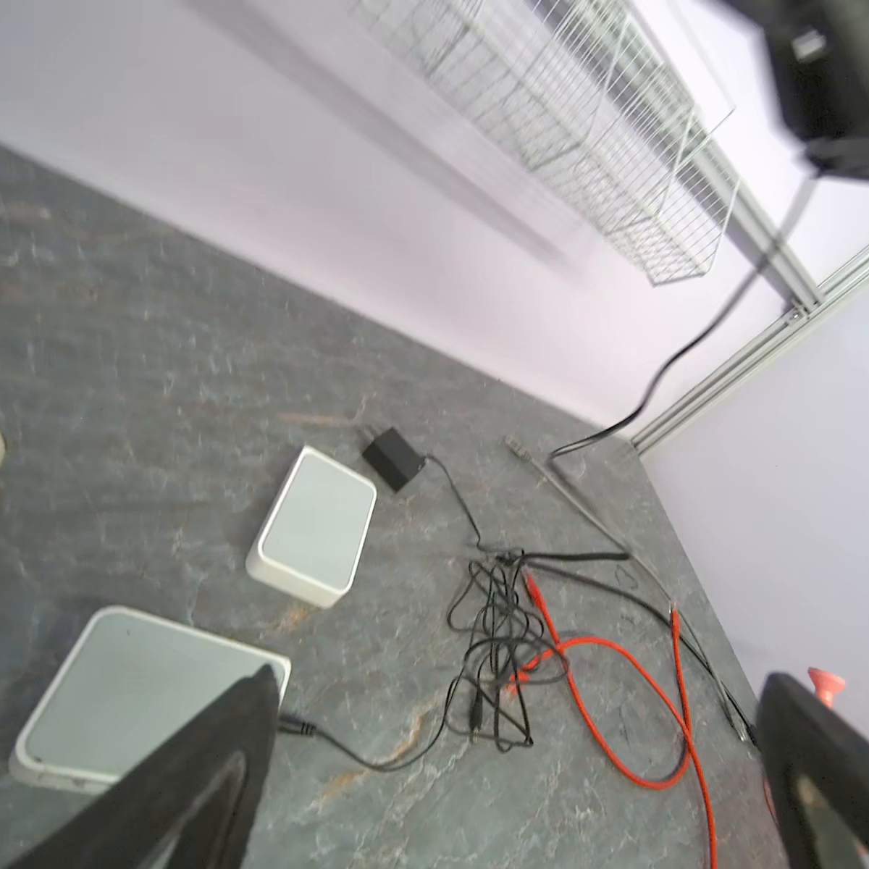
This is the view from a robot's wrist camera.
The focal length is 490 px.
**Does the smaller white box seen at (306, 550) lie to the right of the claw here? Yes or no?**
no

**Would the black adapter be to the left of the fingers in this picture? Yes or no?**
yes

